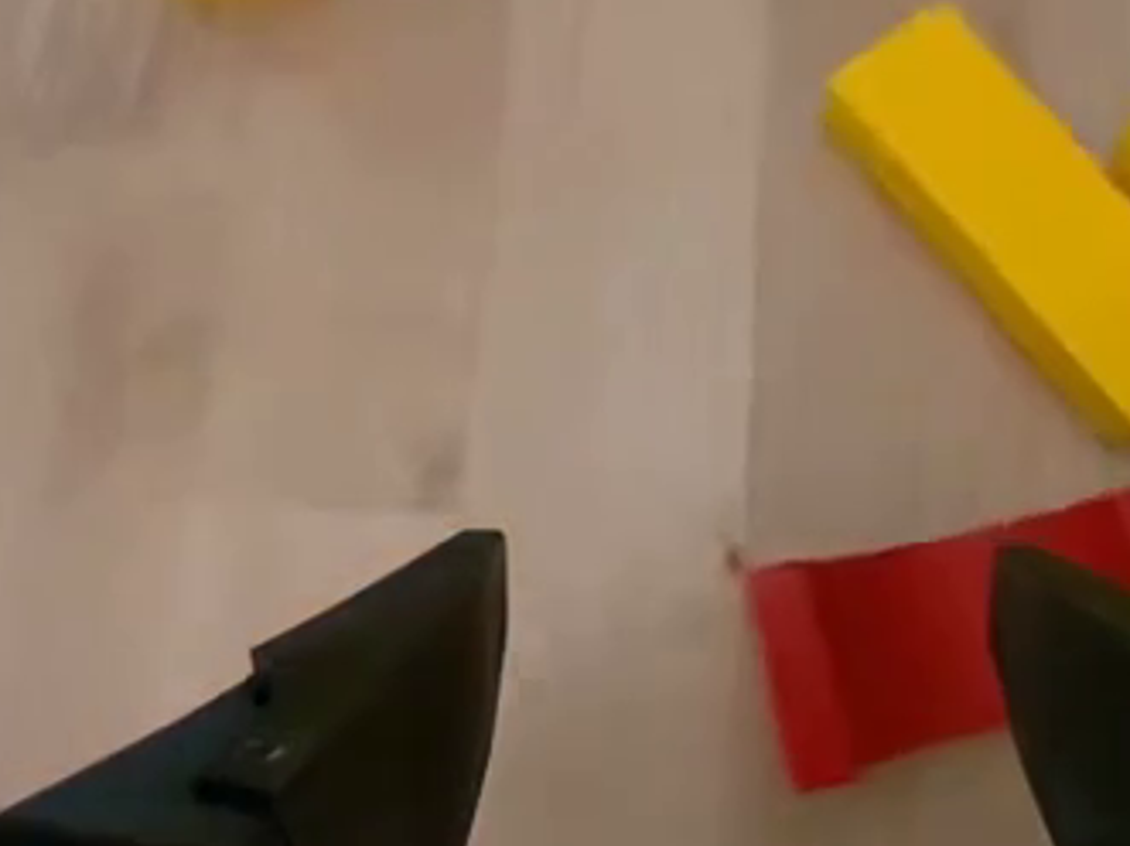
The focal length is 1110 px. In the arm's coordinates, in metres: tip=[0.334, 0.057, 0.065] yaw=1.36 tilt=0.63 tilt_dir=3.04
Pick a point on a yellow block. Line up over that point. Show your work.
Yellow block: pixel (1128, 329)
Going straight down, the gripper lands at: (765, 637)
Gap right in the image ≈ 0.057 m
Gap up in the image ≈ 0.046 m
Image right, in the arm's axes = (cos(yaw), sin(yaw)) = (cos(1.36), sin(1.36)) = (0.209, 0.978)
Image up, in the arm's axes = (-sin(yaw), cos(yaw)) = (-0.978, 0.209)
Move = gap right × image right + gap up × image up = 0.057 × (0.209, 0.978) + 0.046 × (-0.978, 0.209) = (-0.033, 0.065) m
New position = tip + move = (0.334, 0.057) + (-0.033, 0.065) = (0.301, 0.122) m
Length of the move = √((-0.033)² + 0.065²) = 0.073 m
Lined up before moving (within 0.02 m)? 0.073 ≥ 0.02, so no
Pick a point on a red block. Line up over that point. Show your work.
Red block: pixel (872, 619)
Going straight down, the gripper lands at: (765, 637)
Gap right in the image ≈ 0.016 m
Gap up in the image ≈ 0.002 m
Image right, in the arm's axes = (cos(yaw), sin(yaw)) = (cos(1.36), sin(1.36)) = (0.209, 0.978)
Image up, in the arm's axes = (-sin(yaw), cos(yaw)) = (-0.978, 0.209)
Move = gap right × image right + gap up × image up = 0.016 × (0.209, 0.978) + 0.002 × (-0.978, 0.209) = (0.001, 0.016) m
New position = tip + move = (0.334, 0.057) + (0.001, 0.016) = (0.335, 0.073) m
Length of the move = √(0.001² + 0.016²) = 0.016 m
Lined up before moving (within 0.02 m)? 0.016 < 0.02, so yes
